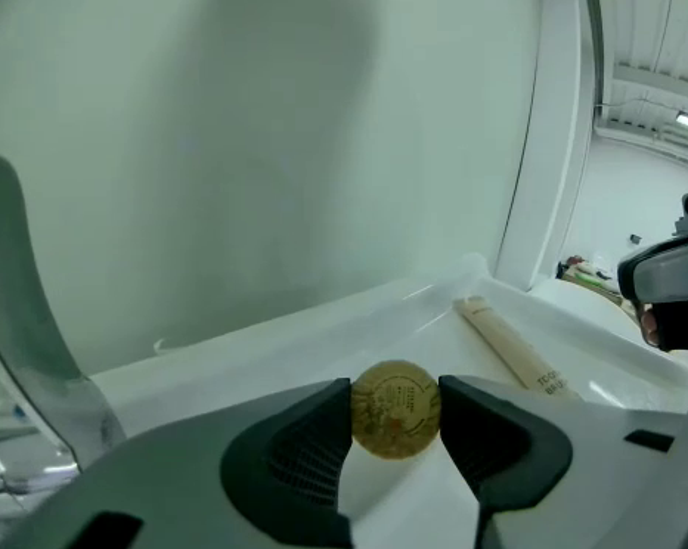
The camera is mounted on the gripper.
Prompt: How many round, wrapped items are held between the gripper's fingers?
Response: There is one round item held between the gripper's fingers.

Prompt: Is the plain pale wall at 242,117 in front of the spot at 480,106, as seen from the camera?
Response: yes

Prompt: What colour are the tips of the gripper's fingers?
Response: The tips of the gripper's fingers are black.

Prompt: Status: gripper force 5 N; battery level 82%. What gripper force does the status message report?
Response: The status message reports a gripper force of 5 N.

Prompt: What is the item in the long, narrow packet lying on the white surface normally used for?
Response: Cleaning teeth

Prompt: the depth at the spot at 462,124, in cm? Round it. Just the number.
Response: 41

